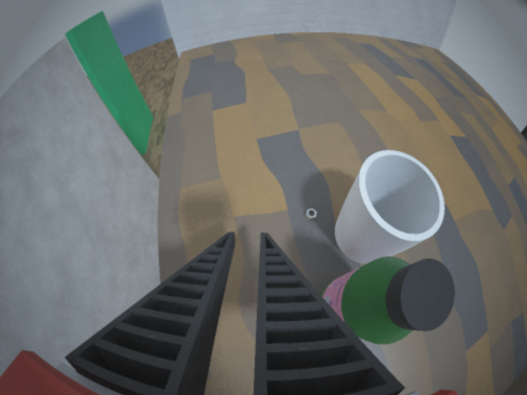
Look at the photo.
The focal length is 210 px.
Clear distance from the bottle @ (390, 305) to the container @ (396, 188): 1.2 cm
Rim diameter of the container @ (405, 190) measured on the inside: 6.1 cm
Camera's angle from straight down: 29°
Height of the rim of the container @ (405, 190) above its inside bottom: 8.2 cm
